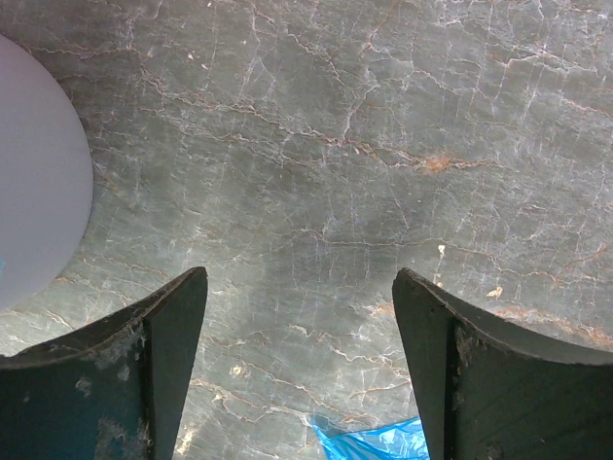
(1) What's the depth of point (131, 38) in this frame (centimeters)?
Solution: ~23.6 cm
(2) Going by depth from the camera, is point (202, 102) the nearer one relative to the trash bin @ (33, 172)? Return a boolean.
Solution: false
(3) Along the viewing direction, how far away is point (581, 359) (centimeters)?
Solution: ~6.4 cm
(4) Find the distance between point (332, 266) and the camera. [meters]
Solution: ~0.255 m
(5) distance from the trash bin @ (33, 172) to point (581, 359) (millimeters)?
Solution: ~224 mm
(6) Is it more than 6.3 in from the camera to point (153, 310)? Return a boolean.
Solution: false
